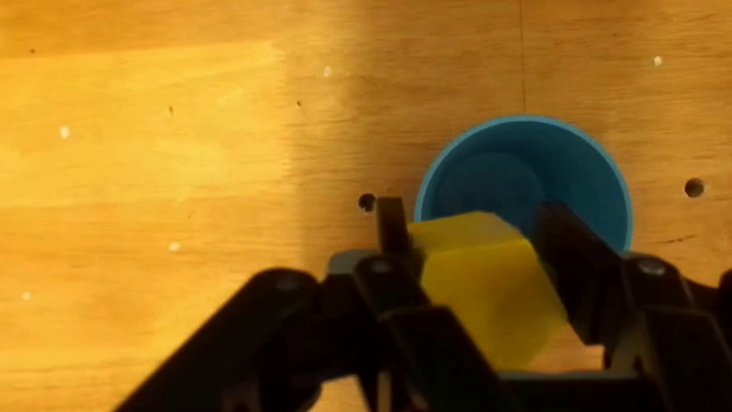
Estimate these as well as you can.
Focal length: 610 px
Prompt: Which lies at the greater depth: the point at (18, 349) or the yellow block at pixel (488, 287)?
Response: the point at (18, 349)

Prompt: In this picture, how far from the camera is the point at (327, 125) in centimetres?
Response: roughly 31.0 cm

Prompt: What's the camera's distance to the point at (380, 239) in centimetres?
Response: roughly 14.5 cm

